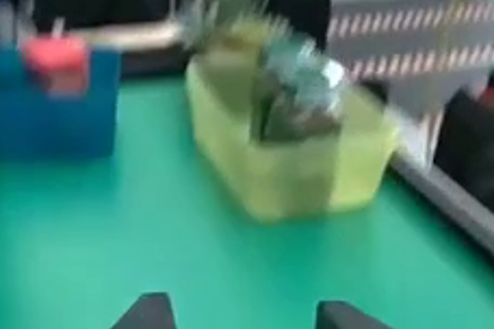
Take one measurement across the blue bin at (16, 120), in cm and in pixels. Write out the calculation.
True size: about 10.6 cm
Edge pixels: (11, 46), (11, 161)
Size in the image = 161 - 46 = 115 px
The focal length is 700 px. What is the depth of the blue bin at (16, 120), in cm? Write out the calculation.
Depth = focal length * true size / size in the image = 700 * 10.6 / 115 = 64.5 cm
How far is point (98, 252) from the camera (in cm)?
51.4
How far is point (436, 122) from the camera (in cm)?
256.3
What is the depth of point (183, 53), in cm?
81.6
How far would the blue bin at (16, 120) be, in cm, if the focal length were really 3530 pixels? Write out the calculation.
Depth = focal length * true size / size in the image = 3530 * 10.6 / 115 = 325.4 cm
